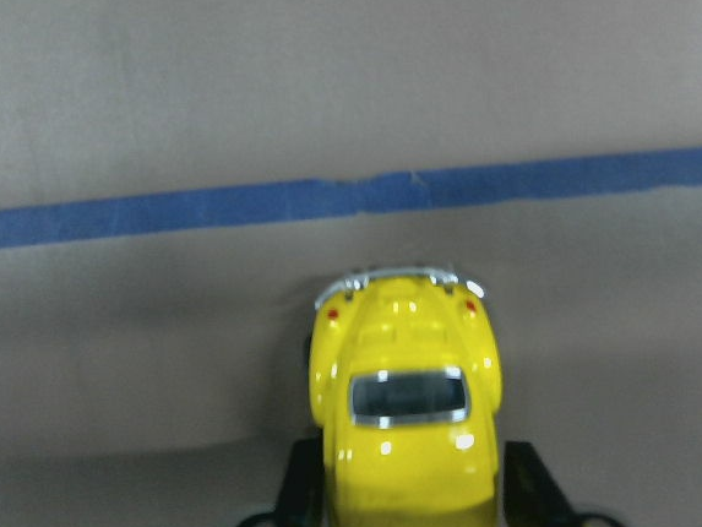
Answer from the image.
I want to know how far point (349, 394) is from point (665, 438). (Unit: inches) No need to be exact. 4
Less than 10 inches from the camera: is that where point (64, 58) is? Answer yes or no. yes
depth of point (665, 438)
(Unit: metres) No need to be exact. 0.17
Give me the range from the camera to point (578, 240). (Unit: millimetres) 158
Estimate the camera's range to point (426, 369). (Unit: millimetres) 133
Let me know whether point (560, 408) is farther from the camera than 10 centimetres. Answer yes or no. yes
